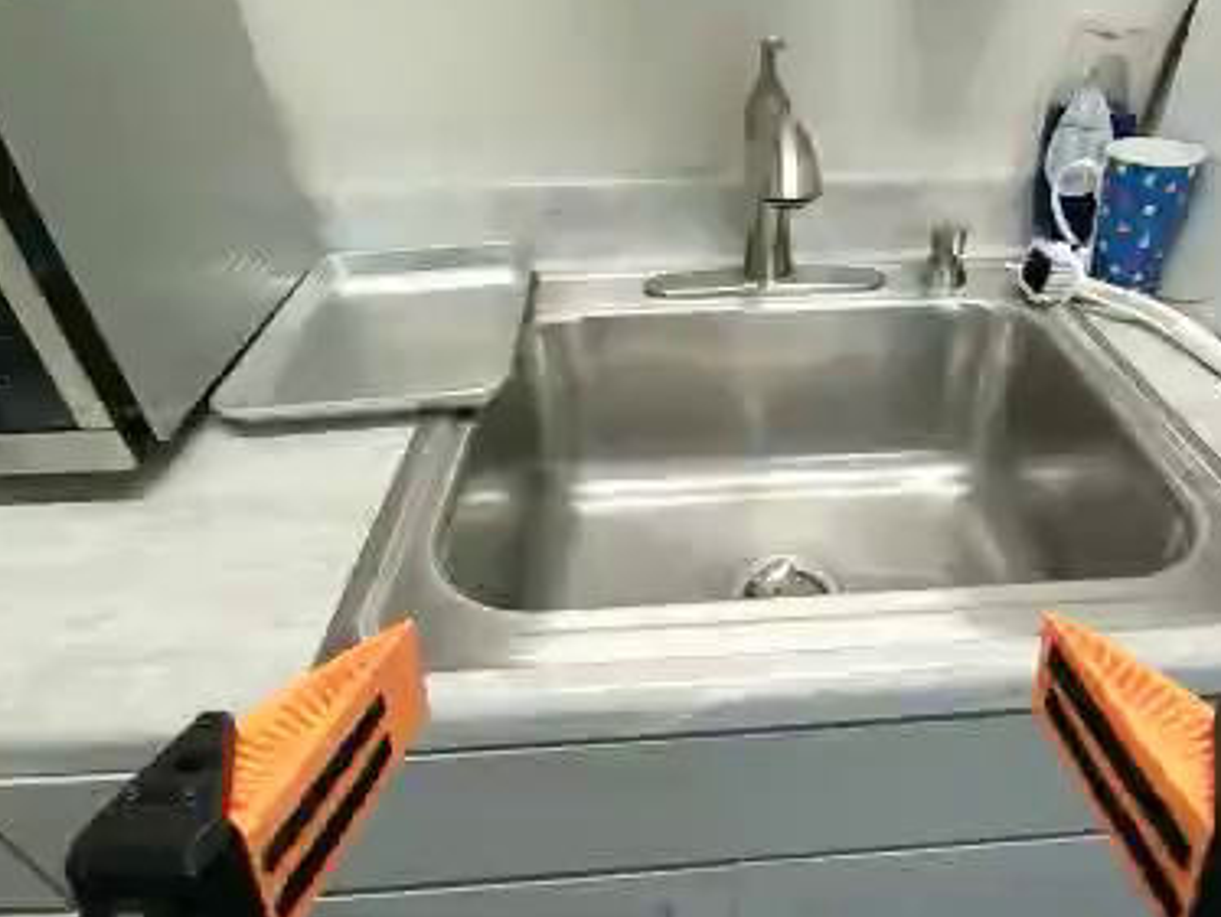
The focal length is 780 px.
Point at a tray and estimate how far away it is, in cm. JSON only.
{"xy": [373, 337], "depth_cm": 74.4}
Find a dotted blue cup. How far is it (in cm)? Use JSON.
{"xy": [1147, 223], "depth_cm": 73.5}
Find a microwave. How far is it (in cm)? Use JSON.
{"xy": [142, 184], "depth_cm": 54.8}
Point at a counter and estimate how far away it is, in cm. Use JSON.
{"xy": [76, 628], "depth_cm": 46.7}
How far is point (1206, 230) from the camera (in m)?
0.73
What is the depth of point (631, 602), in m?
0.76
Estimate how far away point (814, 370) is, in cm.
83.0
